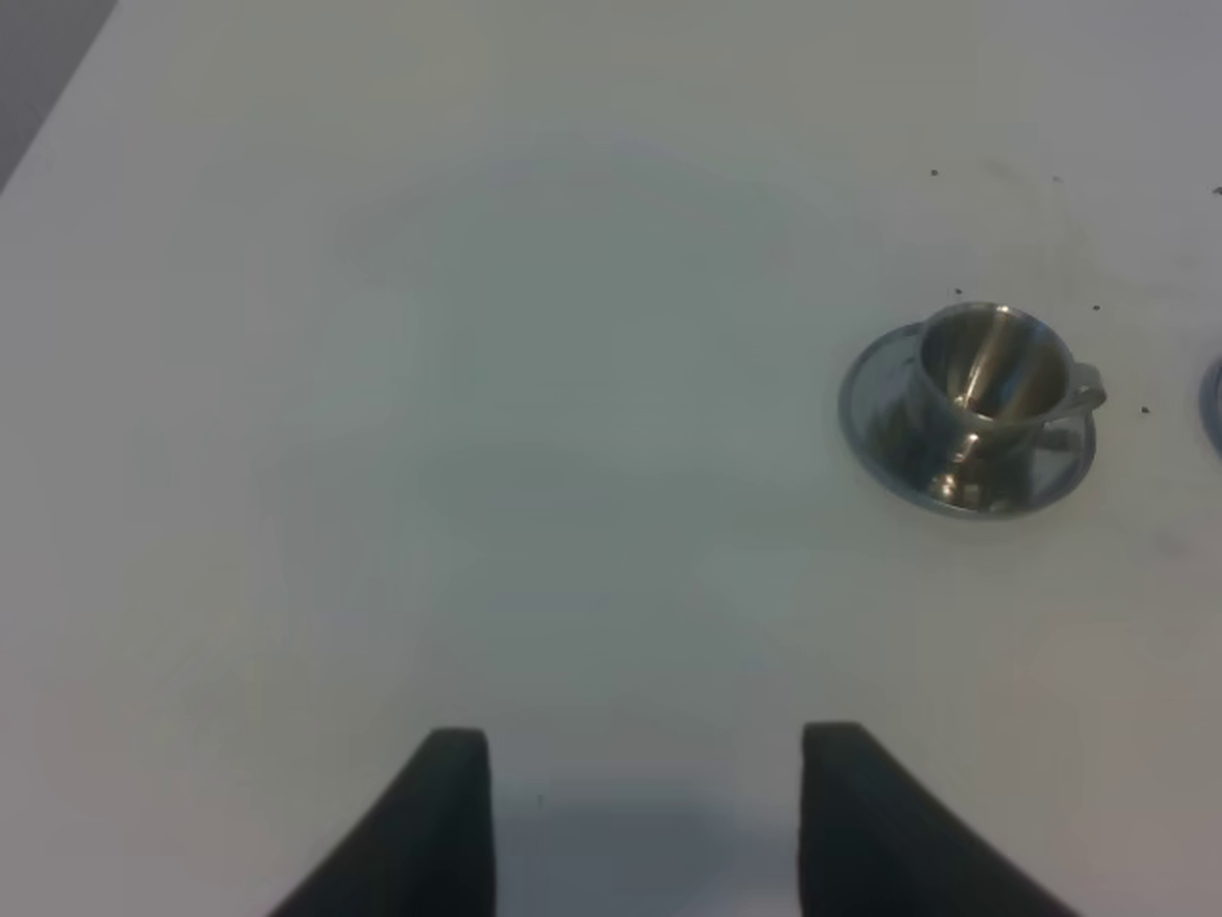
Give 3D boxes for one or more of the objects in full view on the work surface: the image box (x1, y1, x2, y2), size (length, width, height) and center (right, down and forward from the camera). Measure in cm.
- metal saucer: [840, 325, 1096, 518]; [8.9, 6.1, 2.0]; [12.3, -0.7, 41.8] cm

